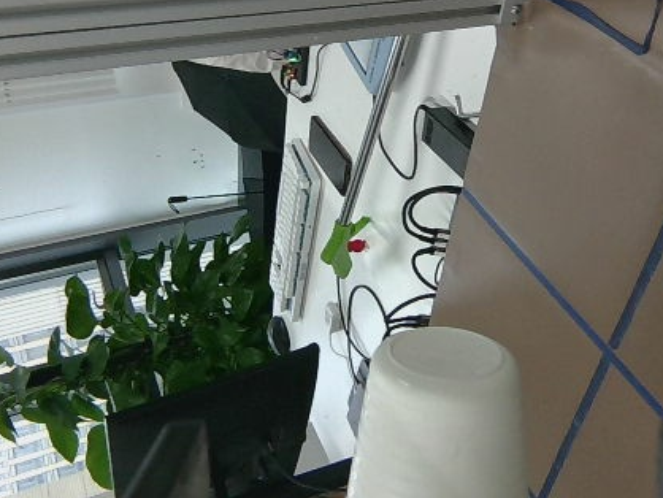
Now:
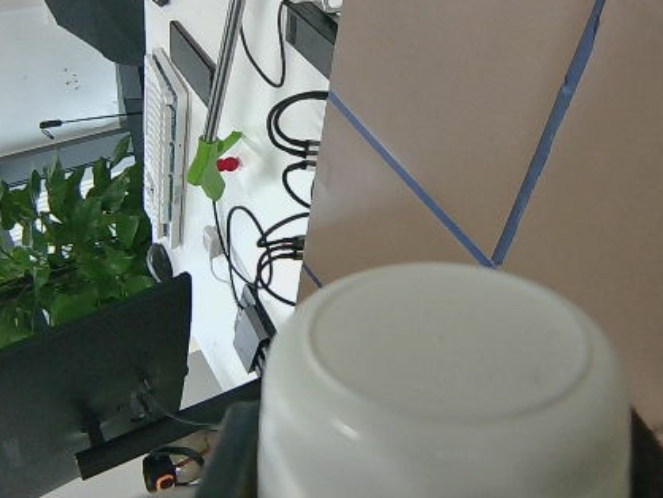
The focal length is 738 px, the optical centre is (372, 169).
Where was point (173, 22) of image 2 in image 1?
[314, 117]
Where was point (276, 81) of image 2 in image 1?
[408, 174]
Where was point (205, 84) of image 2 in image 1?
[340, 173]
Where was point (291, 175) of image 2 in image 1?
[419, 259]
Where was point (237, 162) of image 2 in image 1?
[363, 244]
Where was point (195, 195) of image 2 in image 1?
[321, 273]
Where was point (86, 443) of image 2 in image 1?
[213, 497]
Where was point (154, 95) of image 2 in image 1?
[291, 181]
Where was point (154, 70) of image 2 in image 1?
[293, 158]
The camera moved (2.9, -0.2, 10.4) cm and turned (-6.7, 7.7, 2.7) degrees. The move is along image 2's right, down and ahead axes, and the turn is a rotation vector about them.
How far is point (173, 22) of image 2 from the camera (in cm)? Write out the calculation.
In image 1: (314, 117)
Lens distortion: small
With the camera's turn undone = (314, 117) rotated by (6.7, -7.7, -2.7) degrees = (206, 32)
Parallax in x = 206 - 173 = 33 px
Pixels from centre = 206 - 372 = -166 px
Depth = (focal length * move right - pixels from centre * move ahead) / parallax = (738 * 2.9 - (-166) * 10.4) / 33 = (2140.2 - (-1726.4)) / 33 = 3866.6 / 33 = 117.2 cm
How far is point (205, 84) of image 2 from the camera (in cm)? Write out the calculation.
In image 1: (340, 173)
Lens distortion: small
With the camera's turn undone = (340, 173) rotated by (6.7, -7.7, -2.7) degrees = (237, 90)
Parallax in x = 237 - 205 = 32 px
Pixels from centre = 237 - 372 = -135 px
Depth = (focal length * move right - pixels from centre * move ahead) / parallax = (738 * 2.9 - (-135) * 10.4) / 32 = (2140.2 - (-1404)) / 32 = 3544.2 / 32 = 110.8 cm
